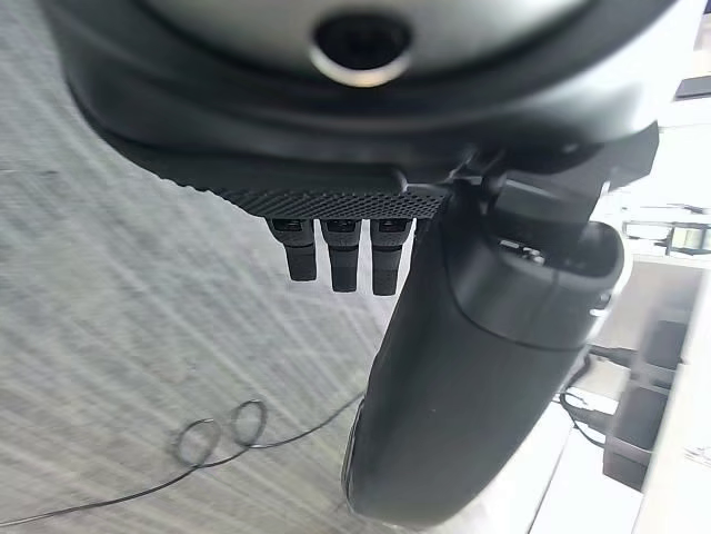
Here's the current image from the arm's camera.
<question>What is the distance between the spot at pixel <612, 265> and the spot at pixel <246, 187>, measured point to point, in inches? Round it.</question>
<answer>I'd say 3 in.</answer>
<question>Compare the spot at pixel <89, 167> with the spot at pixel <257, 157>: which one is closer to the camera?</question>
<answer>The spot at pixel <257, 157> is closer to the camera.</answer>
<question>Farther one, the spot at pixel <152, 450> or the spot at pixel <376, 53>?</question>
<answer>That would be the spot at pixel <152, 450>.</answer>
<question>depth of the spot at pixel <246, 187>
Measure in inches. Round it.</question>
<answer>Its depth is about 3 in.</answer>
<question>Can you measure the spot at pixel <152, 450> to the spot at pixel <376, 53>, in inches? Round it.</question>
<answer>About 30 in.</answer>
